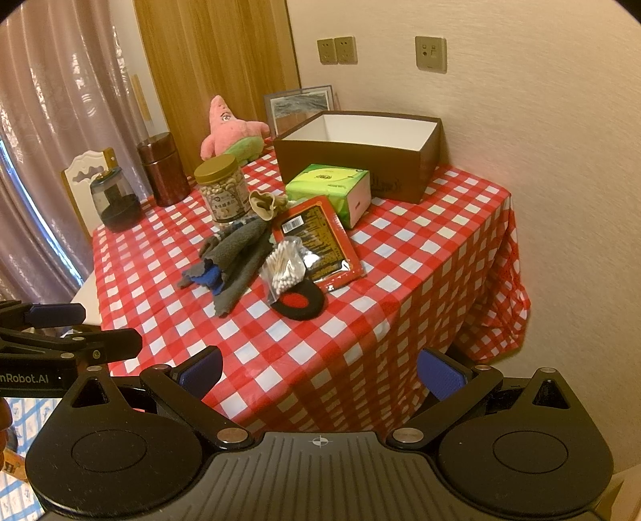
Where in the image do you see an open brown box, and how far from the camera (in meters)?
(356, 152), 0.556 meters

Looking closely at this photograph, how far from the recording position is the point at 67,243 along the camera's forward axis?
1.302 m

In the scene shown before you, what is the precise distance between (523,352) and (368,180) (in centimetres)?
71.3

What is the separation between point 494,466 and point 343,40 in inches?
38.22

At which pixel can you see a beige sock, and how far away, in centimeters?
(263, 205), 49.7 centimeters

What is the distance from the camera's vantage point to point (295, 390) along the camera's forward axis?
13.93 inches

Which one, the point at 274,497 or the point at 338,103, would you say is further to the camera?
the point at 338,103

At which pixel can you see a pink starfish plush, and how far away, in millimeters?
[230,130], 765 millimeters

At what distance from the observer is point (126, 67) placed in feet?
3.330

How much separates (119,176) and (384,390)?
2.687ft

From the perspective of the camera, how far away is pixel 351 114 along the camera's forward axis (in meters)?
0.737

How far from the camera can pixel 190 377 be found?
101mm

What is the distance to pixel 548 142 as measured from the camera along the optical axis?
431 mm

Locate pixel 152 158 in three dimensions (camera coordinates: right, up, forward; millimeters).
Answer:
(-441, 312, 657)

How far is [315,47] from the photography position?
2.558 feet

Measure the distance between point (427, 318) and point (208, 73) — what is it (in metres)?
0.916

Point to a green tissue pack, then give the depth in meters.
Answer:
[328,182], 0.512 meters

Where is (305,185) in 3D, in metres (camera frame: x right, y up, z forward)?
(-0.026, 0.165, 0.526)

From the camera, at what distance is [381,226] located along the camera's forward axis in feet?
1.764

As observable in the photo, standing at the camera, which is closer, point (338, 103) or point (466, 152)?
point (466, 152)
